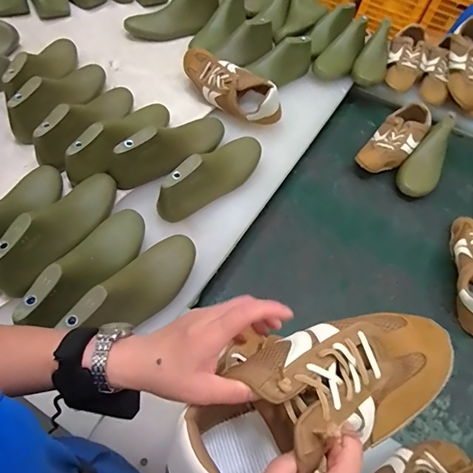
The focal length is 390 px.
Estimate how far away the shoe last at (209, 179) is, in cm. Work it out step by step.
Edges: (156, 206), (260, 145)
Real size parallel to the image plane ≈ 23.5 cm
Size in the image = √((260 - 156)² + (206 - 145)²) = 121 px
Distance from the camera = focal length × real size / size in the image = 390 × 23.5 / 121 = 75.7 cm
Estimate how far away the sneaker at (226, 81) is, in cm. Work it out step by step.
Edges: (183, 67), (281, 114)
Real size parallel to the image plane ≈ 25.6 cm
Size in the image = √((281 - 183)² + (114 - 67)²) = 109 px
Distance from the camera = focal length × real size / size in the image = 390 × 25.6 / 109 = 91.6 cm
